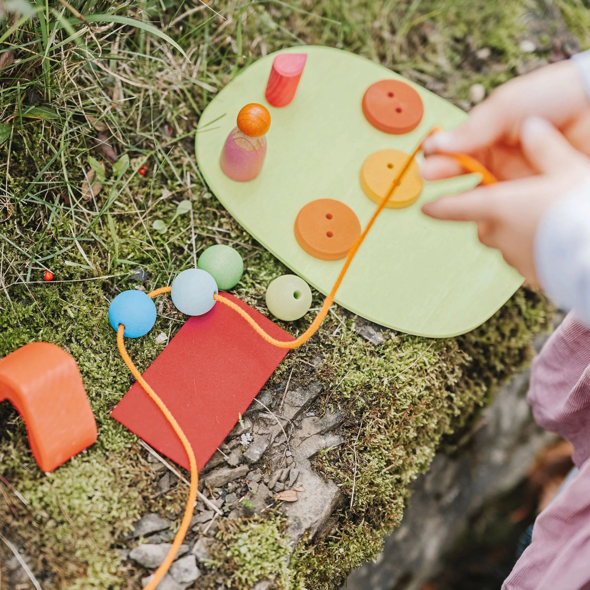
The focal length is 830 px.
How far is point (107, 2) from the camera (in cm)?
52.0
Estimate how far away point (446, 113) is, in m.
0.620
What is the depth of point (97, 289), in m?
0.512
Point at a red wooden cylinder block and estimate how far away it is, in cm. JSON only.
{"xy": [285, 78], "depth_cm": 56.7}
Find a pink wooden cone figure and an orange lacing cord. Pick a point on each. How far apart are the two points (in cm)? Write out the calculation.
Pink wooden cone figure: at (246, 144), depth ≈ 53.5 cm
Orange lacing cord: at (262, 333), depth ≈ 49.5 cm
Gap across the image ≈ 12.1 cm
Depth gap = 53.5 − 49.5 = 4.0 cm
Straight-line distance = √(gap across the image² + depth gap²) = √(12.1² + 4.0²) = 12.7 cm
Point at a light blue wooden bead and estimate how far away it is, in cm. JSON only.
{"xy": [193, 292], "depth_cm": 49.6}
